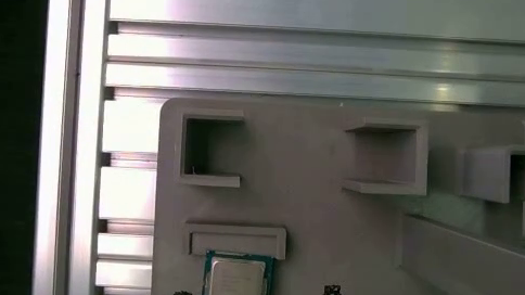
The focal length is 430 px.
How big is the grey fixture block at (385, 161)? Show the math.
Actual span ≈ 3.8 cm
Edges: (384, 193), (387, 118)
Apparent span = sqrt((387 - 384)^2 + (193 - 118)^2) = 75 px
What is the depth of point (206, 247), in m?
0.241
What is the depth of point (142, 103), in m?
0.259
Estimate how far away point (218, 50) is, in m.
0.261
